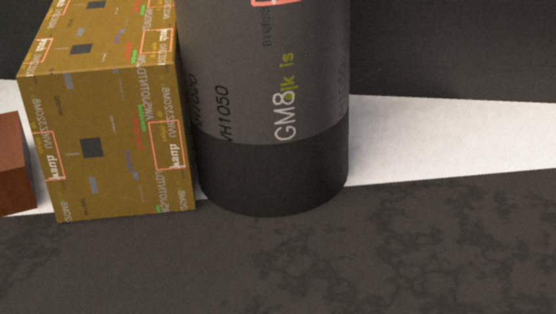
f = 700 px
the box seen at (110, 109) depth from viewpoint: 11.6 inches
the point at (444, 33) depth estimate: 15.2 inches
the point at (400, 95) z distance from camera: 16.2 inches
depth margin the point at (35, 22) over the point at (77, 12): 3.5 inches
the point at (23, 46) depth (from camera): 17.4 inches
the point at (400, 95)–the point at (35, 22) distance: 9.0 inches
